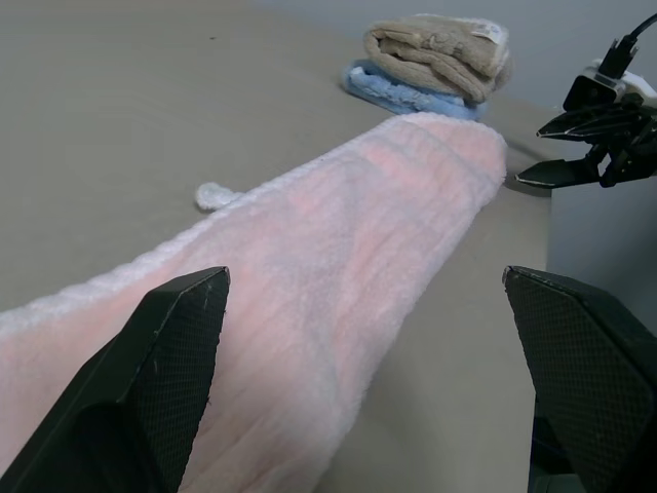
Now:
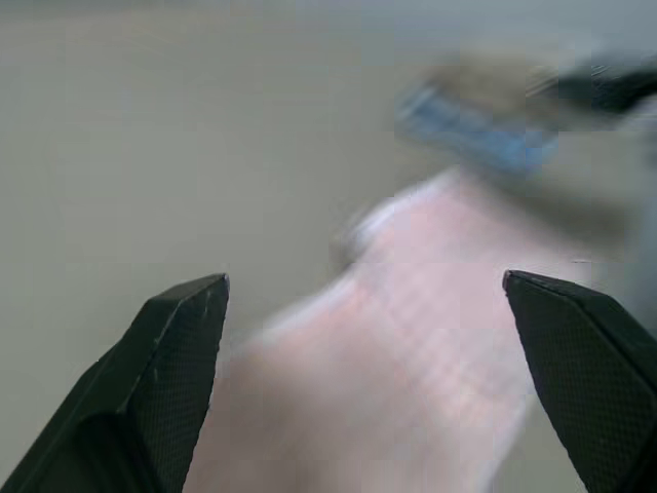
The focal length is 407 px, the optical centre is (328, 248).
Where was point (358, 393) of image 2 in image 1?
[315, 275]
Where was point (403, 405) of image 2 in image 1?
[357, 283]
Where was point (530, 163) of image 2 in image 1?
hidden
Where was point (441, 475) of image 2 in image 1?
[395, 331]
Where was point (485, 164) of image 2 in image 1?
hidden
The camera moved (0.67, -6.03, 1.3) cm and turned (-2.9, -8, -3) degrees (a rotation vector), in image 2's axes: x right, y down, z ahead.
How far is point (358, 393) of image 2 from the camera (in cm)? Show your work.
Match in image 1: (315, 275)
Lens distortion: small
With the camera's turn undone = (315, 275) rotated by (2.9, 8, 3) degrees = (371, 255)
Disparity in y = 255 − 393 = -138 px
Pixels from centre = 255 − 248 = 7 px
Depth = (focal length × move down − pixels from centre × move ahead) / disparity = (407 × (-6.03) − 7 × 1.3) / (-138) = (-2454.21 − 9.1) / (-138) = -2463.31 / (-138) = 17.9 cm
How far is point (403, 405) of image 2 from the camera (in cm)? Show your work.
Match in image 1: (357, 283)
Lens distortion: small
With the camera's turn undone = (357, 283) rotated by (2.9, 8, 3) degrees = (413, 266)
Disparity in y = 266 − 405 = -139 px
Pixels from centre = 266 − 248 = 18 px
Depth = (focal length × move down − pixels from centre × move ahead) / disparity = (407 × (-6.03) − 18 × 1.3) / (-139) = (-2454.21 − 23.4) / (-139) = -2477.61 / (-139) = 17.8 cm
